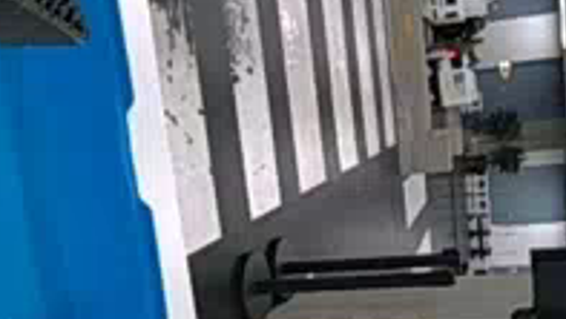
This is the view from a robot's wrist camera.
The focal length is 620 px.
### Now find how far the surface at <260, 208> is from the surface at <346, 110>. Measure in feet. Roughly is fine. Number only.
6

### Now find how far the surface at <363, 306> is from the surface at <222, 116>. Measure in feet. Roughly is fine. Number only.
4

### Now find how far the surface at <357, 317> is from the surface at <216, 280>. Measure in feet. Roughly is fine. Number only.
2

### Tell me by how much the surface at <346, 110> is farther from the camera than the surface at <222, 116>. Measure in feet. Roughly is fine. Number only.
7

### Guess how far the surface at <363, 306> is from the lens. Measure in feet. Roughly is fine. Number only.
9

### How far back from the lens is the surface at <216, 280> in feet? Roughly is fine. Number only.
8

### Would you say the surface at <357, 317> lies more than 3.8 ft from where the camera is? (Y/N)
Y

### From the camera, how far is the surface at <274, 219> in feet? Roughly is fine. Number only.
10

